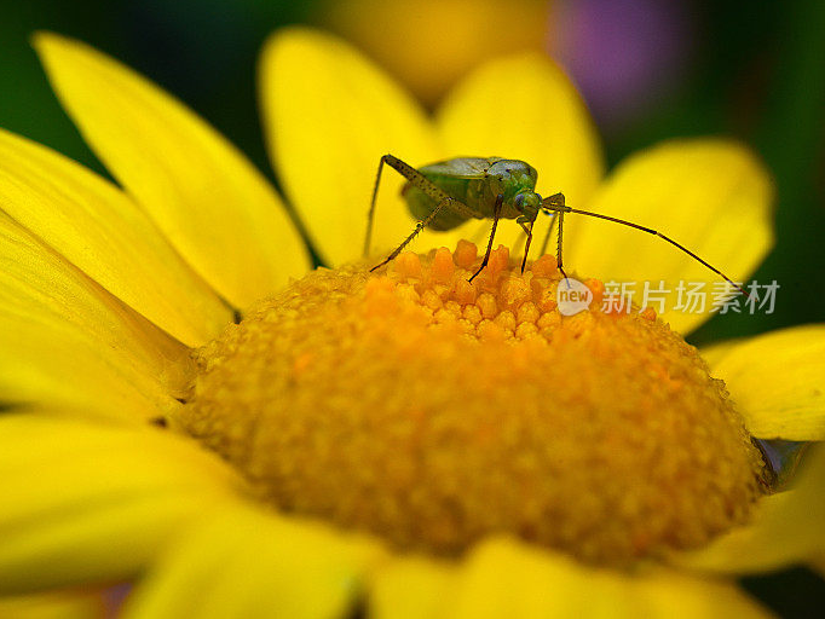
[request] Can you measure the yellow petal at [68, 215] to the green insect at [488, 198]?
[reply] 1.5 cm.
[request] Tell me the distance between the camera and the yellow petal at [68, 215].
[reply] 4.8 cm.
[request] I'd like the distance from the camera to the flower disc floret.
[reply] 4.2 cm.
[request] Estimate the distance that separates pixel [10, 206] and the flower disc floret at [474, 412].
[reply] 1.5 cm.
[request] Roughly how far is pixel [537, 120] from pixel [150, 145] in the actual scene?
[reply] 1.5 cm.
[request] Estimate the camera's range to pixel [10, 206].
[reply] 4.6 cm.
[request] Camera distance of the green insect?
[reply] 5.5 cm.
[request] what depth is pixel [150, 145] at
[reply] 5.3 cm.
